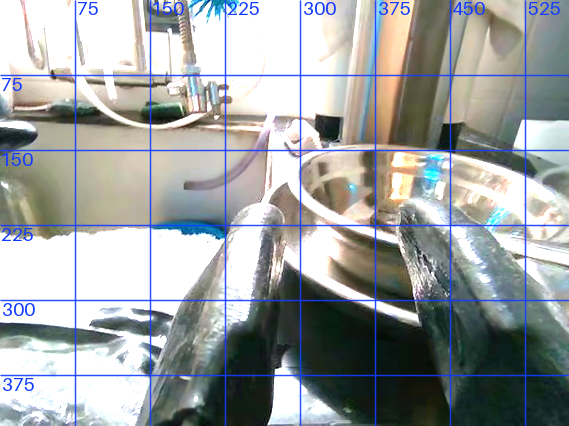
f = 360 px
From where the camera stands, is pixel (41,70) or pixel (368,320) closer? pixel (368,320)
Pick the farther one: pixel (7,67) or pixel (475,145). pixel (7,67)
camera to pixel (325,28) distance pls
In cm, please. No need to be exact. 43
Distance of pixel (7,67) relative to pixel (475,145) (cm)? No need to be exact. 73
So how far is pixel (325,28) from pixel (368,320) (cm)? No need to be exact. 39
